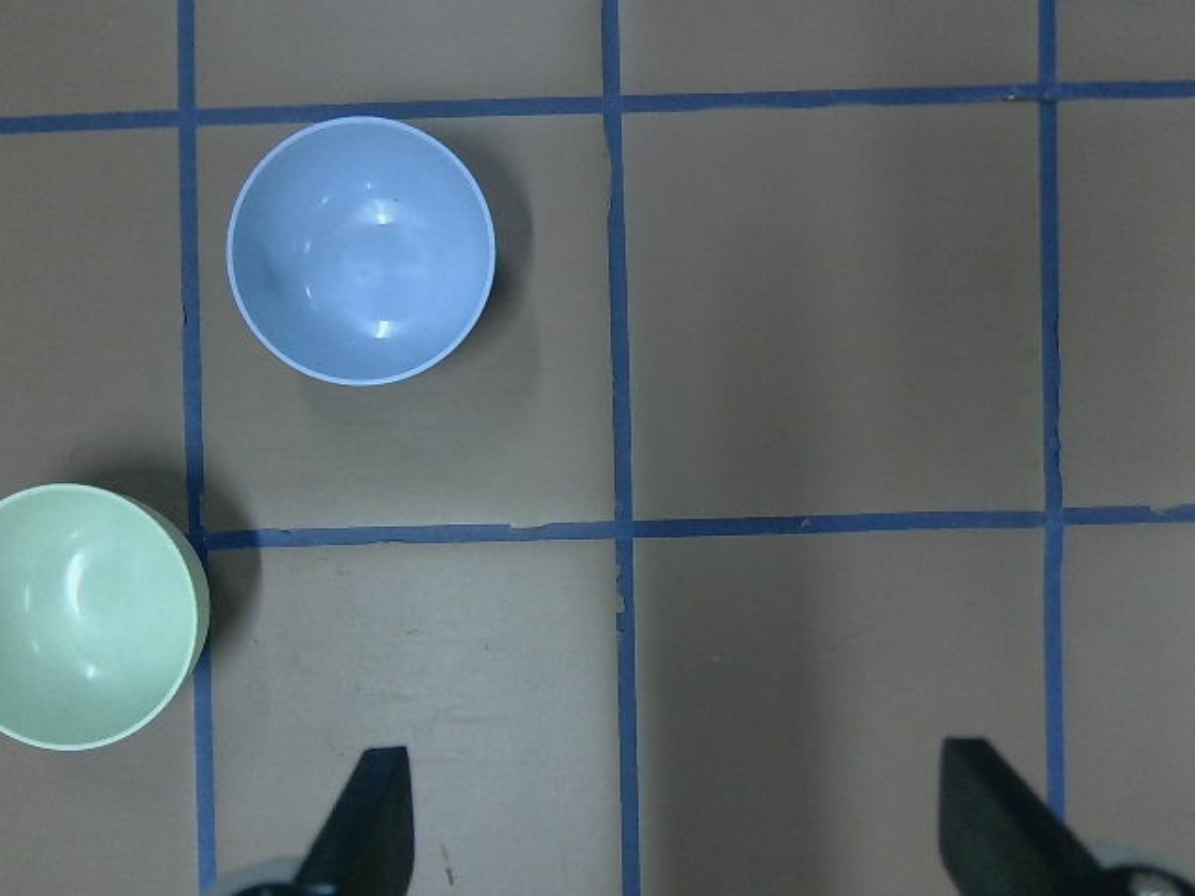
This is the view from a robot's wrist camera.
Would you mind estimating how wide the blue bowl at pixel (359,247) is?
13.5cm.

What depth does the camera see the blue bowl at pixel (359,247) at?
48.3cm.

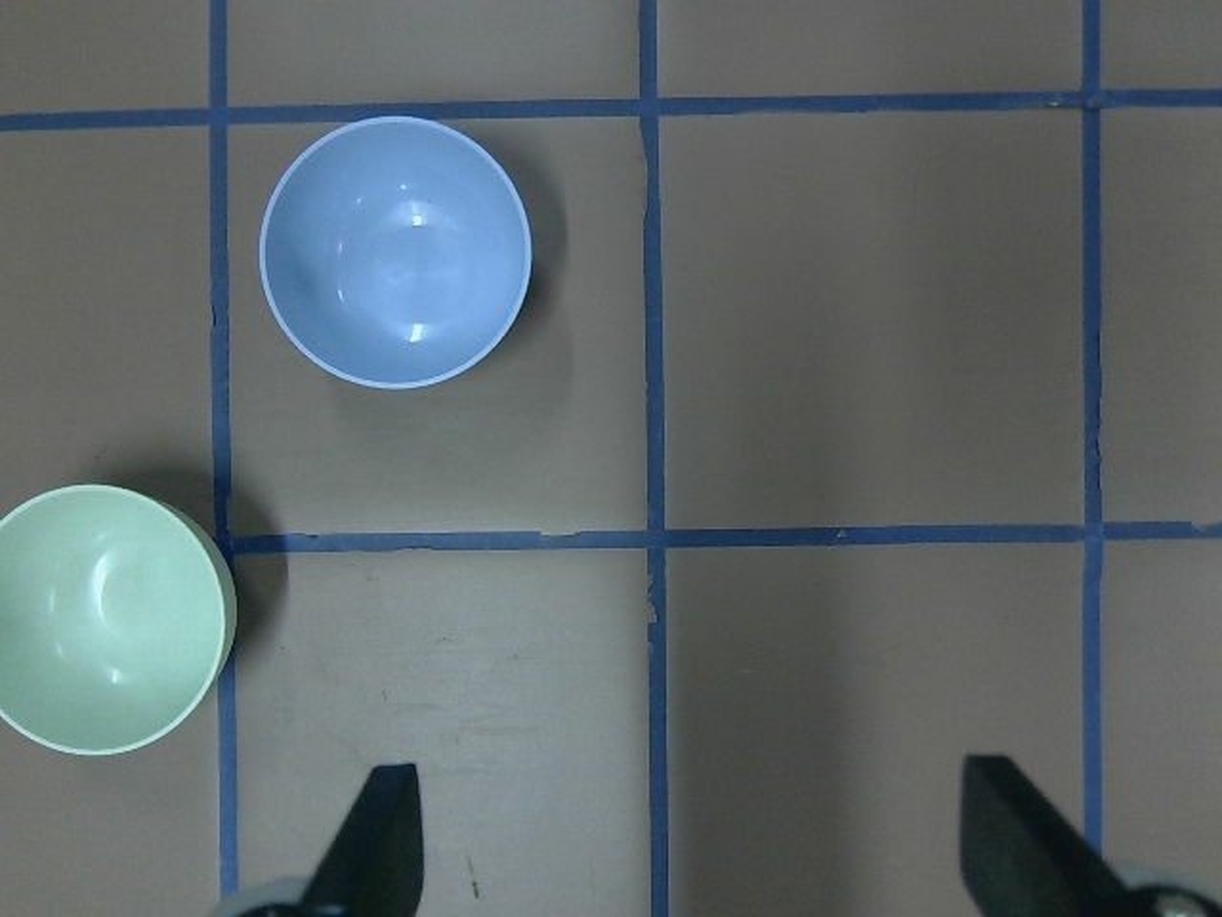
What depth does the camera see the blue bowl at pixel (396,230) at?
48.7cm.

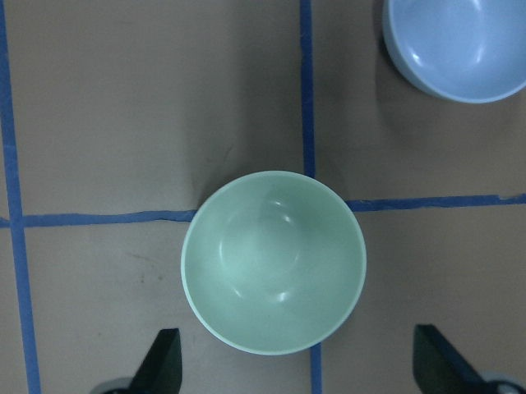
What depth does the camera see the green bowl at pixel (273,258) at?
32.3cm.

